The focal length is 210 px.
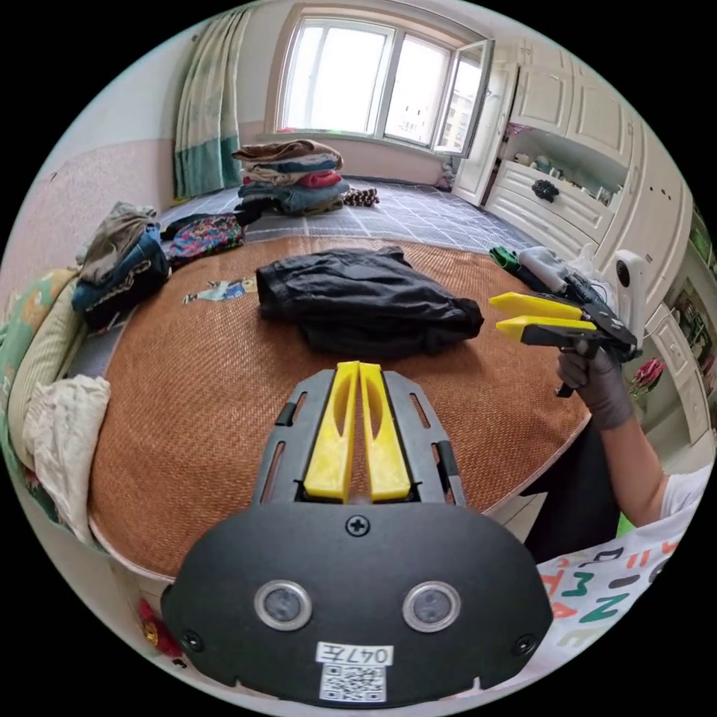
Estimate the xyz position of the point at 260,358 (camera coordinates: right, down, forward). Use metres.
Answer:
(-0.142, -0.006, 0.275)

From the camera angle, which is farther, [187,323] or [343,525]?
[187,323]

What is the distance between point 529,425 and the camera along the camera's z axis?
277mm

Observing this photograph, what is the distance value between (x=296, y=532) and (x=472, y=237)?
1311 millimetres

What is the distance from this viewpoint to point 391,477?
0.065 m

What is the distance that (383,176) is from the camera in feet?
5.662

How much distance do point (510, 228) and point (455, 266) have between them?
1516 millimetres

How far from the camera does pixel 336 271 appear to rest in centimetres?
32.3

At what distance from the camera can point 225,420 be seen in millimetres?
211

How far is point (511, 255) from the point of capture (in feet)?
2.380

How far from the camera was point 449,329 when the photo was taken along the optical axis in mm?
334

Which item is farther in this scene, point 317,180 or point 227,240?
point 317,180

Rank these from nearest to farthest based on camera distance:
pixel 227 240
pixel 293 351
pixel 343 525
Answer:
pixel 343 525 < pixel 293 351 < pixel 227 240

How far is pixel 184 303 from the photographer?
1.059 ft

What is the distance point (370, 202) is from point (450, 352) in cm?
102.4

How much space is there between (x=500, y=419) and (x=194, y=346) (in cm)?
49.0

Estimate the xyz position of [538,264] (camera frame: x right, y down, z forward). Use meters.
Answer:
(0.705, -0.394, 0.598)

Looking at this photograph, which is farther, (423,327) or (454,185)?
(454,185)

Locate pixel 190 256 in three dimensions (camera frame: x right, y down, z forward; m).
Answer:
(-0.466, -0.290, 0.411)

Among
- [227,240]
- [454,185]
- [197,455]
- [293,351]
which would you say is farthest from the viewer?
[454,185]

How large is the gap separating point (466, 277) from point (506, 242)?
3.409ft

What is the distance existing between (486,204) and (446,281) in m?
1.912

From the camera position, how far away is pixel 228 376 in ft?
0.811
